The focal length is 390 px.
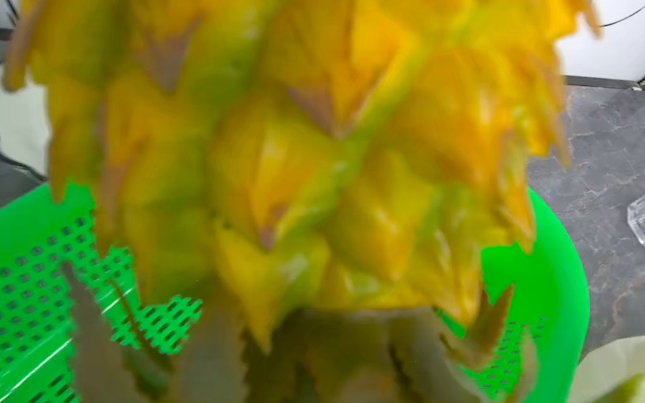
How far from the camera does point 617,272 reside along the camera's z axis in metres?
0.420

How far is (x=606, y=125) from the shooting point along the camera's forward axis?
0.546 metres

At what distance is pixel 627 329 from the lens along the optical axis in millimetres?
389

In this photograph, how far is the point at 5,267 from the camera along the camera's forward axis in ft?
0.583

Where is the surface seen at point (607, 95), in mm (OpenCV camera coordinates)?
(435, -153, 585)

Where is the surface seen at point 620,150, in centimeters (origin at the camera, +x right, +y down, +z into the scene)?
(40.9, -6.7, 52.9)

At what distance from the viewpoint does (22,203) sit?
179 millimetres

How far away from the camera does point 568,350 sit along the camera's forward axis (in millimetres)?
237

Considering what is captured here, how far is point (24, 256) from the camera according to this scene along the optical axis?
0.183m

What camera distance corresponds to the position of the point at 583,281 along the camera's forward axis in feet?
0.879

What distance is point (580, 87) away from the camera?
57.0 cm

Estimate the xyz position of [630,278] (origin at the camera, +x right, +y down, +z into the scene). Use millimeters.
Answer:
(331, 76, 422)

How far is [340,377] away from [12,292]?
20.0cm

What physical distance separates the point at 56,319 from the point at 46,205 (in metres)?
0.077
